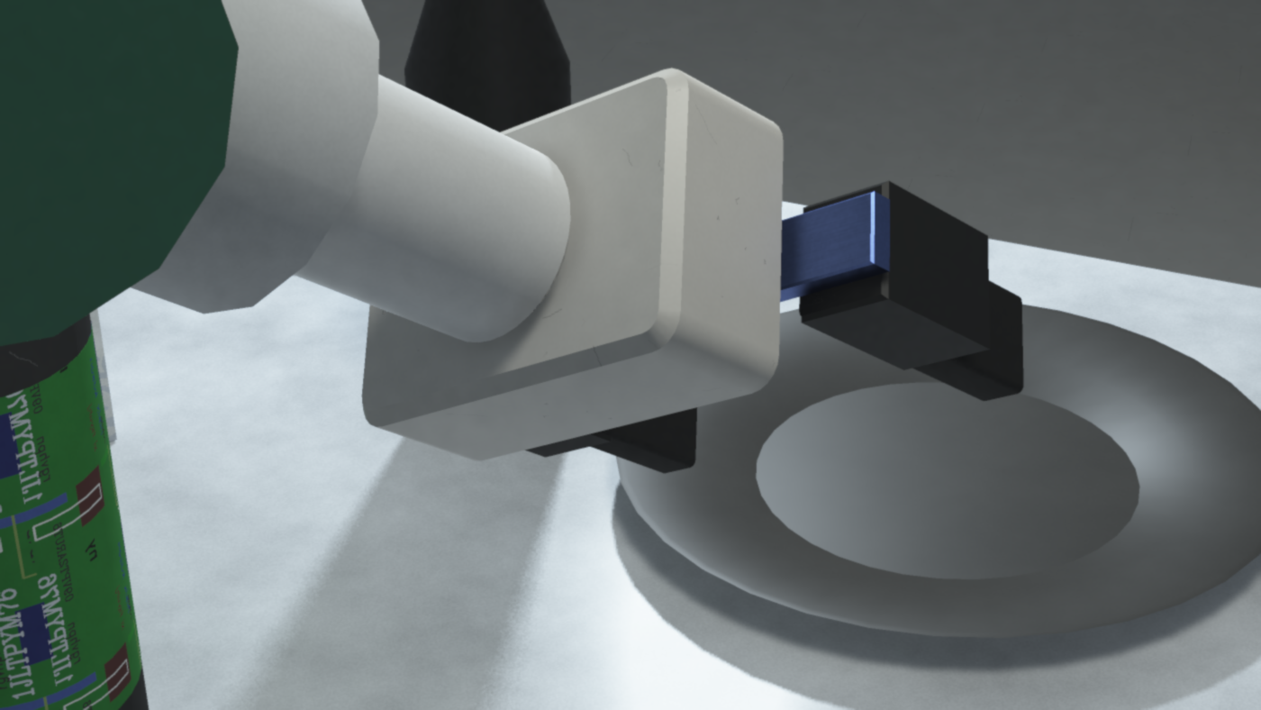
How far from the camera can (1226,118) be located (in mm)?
3015

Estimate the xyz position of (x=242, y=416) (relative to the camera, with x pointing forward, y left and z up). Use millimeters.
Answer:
(858, 150, -24)

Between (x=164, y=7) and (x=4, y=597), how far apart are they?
0.302 m

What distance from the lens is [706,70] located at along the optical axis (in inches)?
126.54

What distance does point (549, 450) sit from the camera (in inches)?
21.04

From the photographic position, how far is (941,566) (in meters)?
0.749

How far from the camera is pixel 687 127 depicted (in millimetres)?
428

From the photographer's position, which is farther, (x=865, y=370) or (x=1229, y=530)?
(x=865, y=370)

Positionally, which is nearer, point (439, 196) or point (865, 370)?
point (439, 196)

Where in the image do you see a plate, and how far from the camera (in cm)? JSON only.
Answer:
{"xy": [971, 486], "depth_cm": 79.5}

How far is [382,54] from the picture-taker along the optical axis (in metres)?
3.300

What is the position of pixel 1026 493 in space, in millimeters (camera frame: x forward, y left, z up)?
(790, -141, -49)

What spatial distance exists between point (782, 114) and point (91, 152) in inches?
108.58

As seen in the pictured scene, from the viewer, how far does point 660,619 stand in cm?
73.2

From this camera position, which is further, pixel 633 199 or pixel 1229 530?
pixel 1229 530

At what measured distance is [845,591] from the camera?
2.371 feet

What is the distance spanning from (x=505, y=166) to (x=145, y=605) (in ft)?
1.211

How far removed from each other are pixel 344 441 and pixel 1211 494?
319 millimetres
